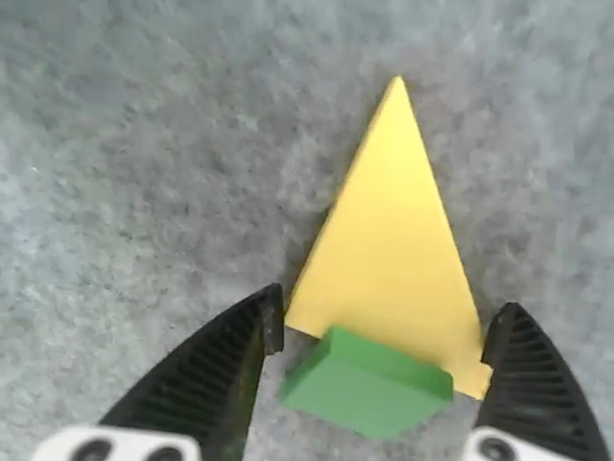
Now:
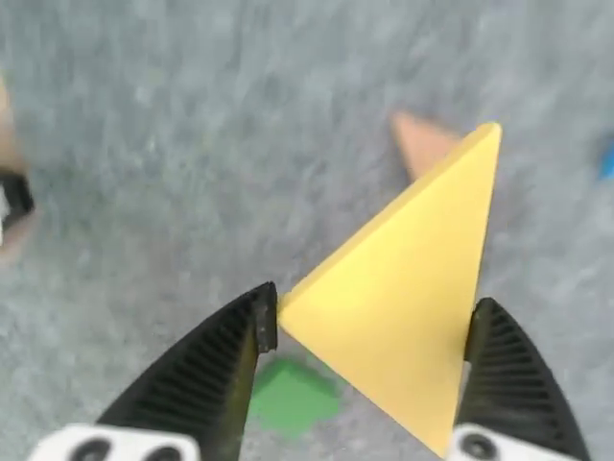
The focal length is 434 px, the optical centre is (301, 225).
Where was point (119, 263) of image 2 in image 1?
[142, 76]
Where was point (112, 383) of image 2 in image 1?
[87, 301]
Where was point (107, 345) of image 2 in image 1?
[92, 232]
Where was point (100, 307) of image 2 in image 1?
[93, 158]
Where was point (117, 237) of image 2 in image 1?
[150, 19]
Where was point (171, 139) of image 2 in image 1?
out of view
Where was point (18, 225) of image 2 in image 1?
out of view
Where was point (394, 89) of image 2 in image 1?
out of view
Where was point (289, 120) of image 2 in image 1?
out of view
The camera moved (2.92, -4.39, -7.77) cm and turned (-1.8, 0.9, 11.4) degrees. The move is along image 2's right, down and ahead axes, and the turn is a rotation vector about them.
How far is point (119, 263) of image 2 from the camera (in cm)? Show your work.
Match in image 1: (142, 76)
Lens distortion: small
With the camera's turn undone = (142, 76) rotated by (1.8, -0.9, -11.4) degrees = (104, 95)
Parallax in y = 95 - 263 = -168 px
Pixels from centre = 95 - 225 = -130 px
Depth = (focal length * move down - pixels from centre * move ahead) / parallax = (434 * (-4.39) - (-130) * (-7.77)) / (-168) = (-1905.26 - 1010.1) / (-168) = -2915.36 / (-168) = 17.4 cm
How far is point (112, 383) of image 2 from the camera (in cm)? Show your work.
Match in image 1: (87, 301)
Lens distortion: small
With the camera's turn undone = (87, 301) rotated by (1.8, -0.9, -11.4) degrees = (98, 329)
Parallax in y = 329 - 383 = -54 px
Pixels from centre = 329 - 225 = 104 px
Depth = (focal length * move down - pixels from centre * move ahead) / parallax = (434 * (-4.39) - 104 * (-7.77)) / (-54) = (-1905.26 - (-808.08)) / (-54) = -1097.18 / (-54) = 20.3 cm
